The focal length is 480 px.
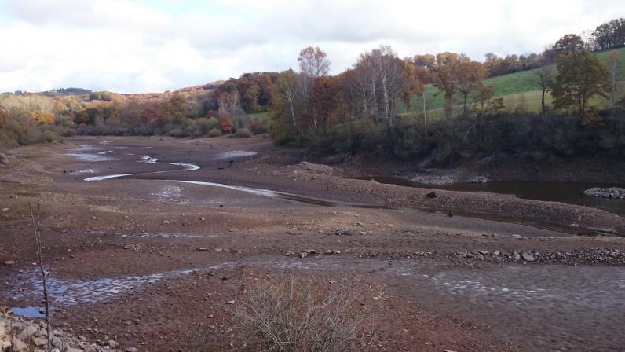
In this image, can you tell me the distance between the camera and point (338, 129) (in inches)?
2132

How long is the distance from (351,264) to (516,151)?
32032 millimetres

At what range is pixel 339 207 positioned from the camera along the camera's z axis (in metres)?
28.7

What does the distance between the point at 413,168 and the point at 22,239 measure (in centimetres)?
3392

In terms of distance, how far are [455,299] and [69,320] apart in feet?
31.8

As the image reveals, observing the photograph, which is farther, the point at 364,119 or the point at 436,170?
the point at 364,119

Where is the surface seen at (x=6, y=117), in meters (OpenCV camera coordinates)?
(-42.10, -8.05, 65.45)

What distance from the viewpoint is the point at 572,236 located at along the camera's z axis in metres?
20.3

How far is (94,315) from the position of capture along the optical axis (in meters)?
11.3

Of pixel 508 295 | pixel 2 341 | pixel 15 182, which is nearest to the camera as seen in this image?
pixel 2 341

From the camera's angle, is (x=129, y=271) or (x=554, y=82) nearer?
(x=129, y=271)

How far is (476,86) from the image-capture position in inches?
1915

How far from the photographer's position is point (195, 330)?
10387 mm

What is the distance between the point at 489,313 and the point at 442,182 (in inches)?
1100

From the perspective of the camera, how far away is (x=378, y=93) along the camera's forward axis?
57.4m

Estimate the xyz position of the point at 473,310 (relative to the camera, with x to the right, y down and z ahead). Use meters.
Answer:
(4.09, 3.41, 12.00)

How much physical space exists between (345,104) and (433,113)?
11.3 meters

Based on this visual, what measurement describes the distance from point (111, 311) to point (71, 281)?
10.6 ft

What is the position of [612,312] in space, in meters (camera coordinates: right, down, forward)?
(7.49, 3.41, 11.86)

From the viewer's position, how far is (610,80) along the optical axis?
40735 millimetres

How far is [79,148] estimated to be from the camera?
75.0m

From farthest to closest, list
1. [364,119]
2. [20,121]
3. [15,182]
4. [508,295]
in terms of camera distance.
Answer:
[20,121] → [364,119] → [15,182] → [508,295]

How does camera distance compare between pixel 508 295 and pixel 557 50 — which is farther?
pixel 557 50
